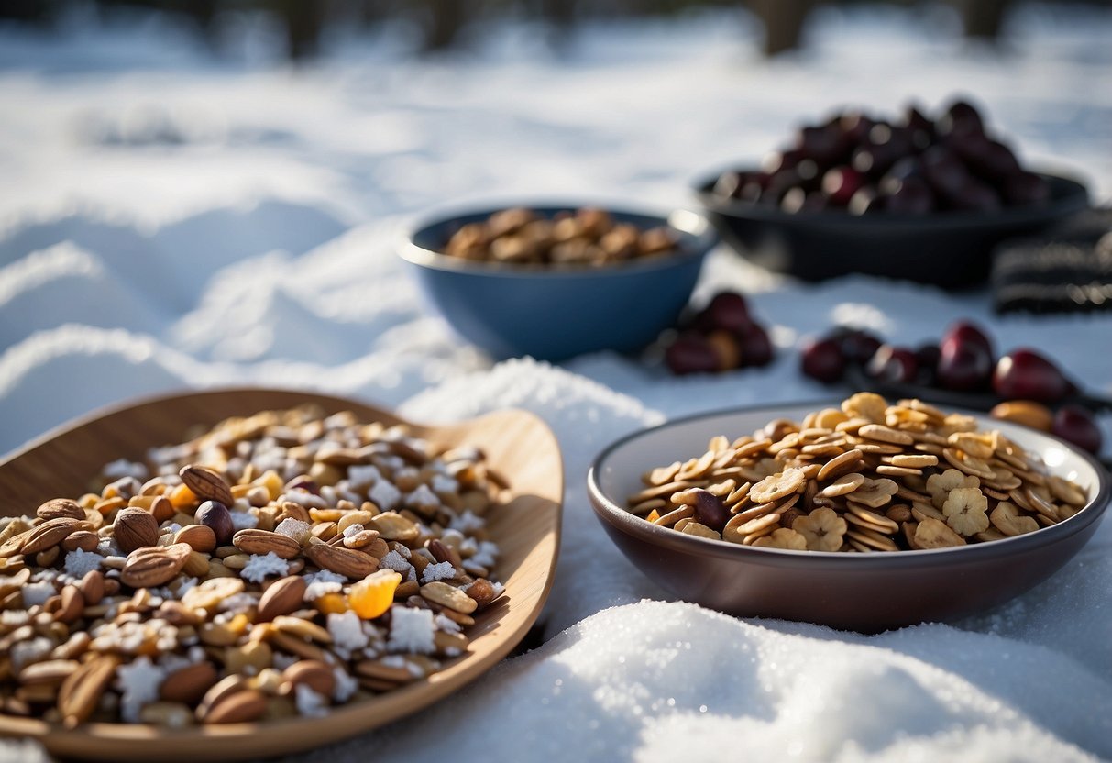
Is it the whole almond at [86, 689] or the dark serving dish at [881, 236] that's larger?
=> dark serving dish
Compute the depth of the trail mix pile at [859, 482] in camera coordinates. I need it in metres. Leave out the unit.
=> 0.490
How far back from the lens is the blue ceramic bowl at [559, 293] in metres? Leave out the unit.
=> 0.737
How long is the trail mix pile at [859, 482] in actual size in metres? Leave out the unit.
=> 0.139
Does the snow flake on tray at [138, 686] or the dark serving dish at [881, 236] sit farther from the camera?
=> dark serving dish
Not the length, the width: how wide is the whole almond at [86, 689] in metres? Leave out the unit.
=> 0.010
